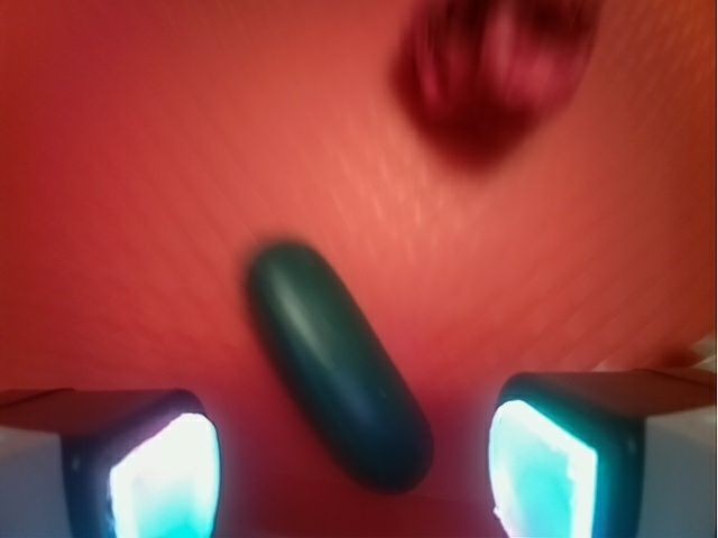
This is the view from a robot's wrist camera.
- How far does pixel [583, 164] lie from the point of view of this shot, in cm? Answer in JSON.
- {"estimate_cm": 11.3}
- Along the viewing direction, how far away is the pickle seen at [338, 364], in cm? Answer in JSON.
- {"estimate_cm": 9.3}
- Please tell me whether pixel [384, 417] or pixel [438, 187] is farther from the camera. Answer in JSON.
- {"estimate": "pixel [438, 187]"}
- Between the pickle seen at [338, 364] and pixel [384, 417], how far is it, in cm? Answer in JSON.
- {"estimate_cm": 1.8}
- Is distance camera to pixel [495, 290] smaller than 7cm? Answer in JSON.
- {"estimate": false}
- What's the depth to pixel [402, 269], in cm? Answer in JSON.
- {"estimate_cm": 11.2}
- Using depth, how far is pixel [438, 187] from pixel [495, 290], in cm? Answer in JSON.
- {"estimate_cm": 3.6}
- depth from camera for pixel [484, 215]
Answer in cm. Answer in JSON.
- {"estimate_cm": 11.2}
